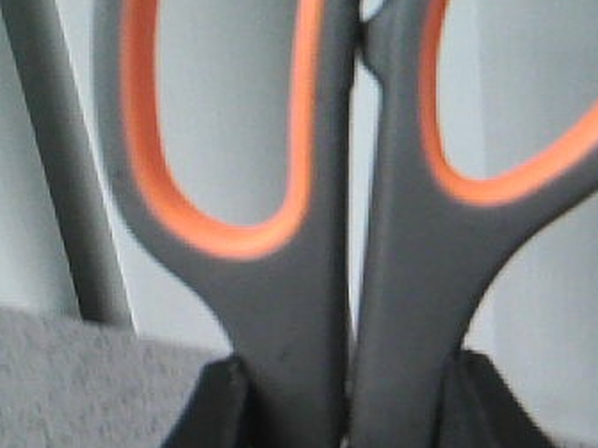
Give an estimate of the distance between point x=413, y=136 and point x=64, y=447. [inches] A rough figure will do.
13 inches
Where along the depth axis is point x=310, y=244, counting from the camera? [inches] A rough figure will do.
4 inches
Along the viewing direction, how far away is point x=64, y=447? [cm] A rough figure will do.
39 centimeters
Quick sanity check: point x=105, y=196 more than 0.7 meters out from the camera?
no
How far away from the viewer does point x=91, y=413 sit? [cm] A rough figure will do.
41 centimeters
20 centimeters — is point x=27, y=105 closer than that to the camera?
no
